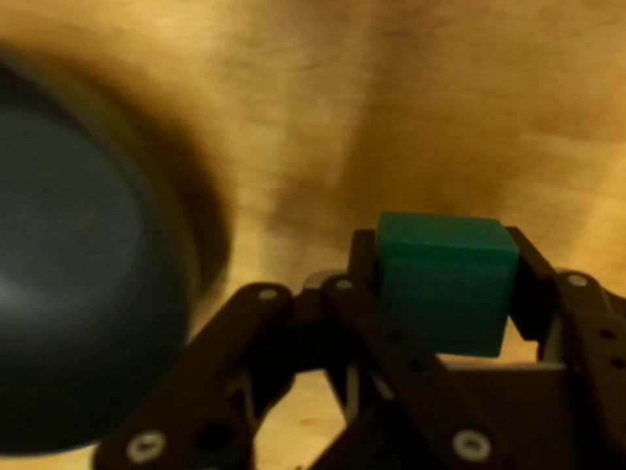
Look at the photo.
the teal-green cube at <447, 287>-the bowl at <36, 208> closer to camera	teal-green cube
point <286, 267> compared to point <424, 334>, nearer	point <424, 334>
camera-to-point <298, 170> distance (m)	0.21
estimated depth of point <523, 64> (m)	0.19
